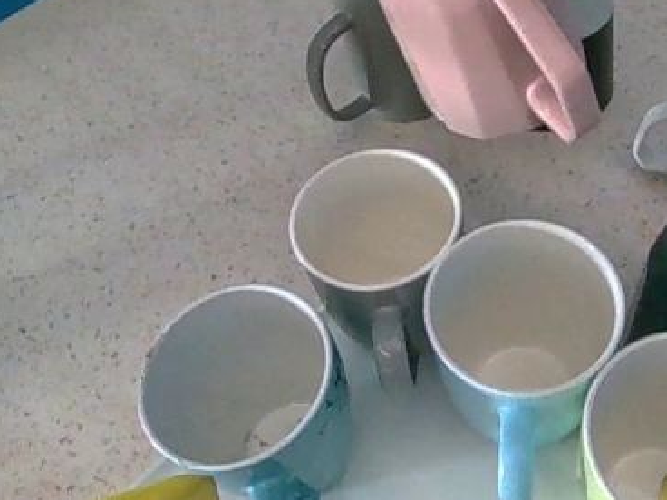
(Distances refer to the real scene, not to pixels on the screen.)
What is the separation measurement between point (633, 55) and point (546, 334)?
26.0 centimetres

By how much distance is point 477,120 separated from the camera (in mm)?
328

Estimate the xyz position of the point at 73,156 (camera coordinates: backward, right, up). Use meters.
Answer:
(-0.554, -0.191, 0.069)

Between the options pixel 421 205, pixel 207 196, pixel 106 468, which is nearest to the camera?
pixel 421 205

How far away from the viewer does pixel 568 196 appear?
17.20 inches

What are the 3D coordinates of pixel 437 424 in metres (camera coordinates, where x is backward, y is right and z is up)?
(-0.371, 0.055, -0.092)

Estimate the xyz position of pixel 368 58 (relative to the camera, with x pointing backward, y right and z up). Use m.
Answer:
(-0.462, 0.024, 0.124)

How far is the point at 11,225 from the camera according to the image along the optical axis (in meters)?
0.526

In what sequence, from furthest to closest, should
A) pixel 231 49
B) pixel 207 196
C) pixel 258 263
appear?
pixel 231 49 → pixel 207 196 → pixel 258 263

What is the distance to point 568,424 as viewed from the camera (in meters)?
0.290

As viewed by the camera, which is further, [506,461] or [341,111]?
[341,111]

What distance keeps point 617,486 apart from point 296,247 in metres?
0.192

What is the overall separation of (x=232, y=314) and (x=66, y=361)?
6.73 inches

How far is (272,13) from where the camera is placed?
60.7 cm

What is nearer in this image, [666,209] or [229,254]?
[666,209]

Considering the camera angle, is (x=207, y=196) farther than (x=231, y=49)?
No

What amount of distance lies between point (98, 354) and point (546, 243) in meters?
0.281

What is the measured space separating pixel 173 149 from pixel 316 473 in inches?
11.72

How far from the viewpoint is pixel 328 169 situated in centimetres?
35.0

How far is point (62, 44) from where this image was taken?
63.9 centimetres

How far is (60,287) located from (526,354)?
302mm

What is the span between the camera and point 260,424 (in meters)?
0.385

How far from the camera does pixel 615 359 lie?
0.857 feet
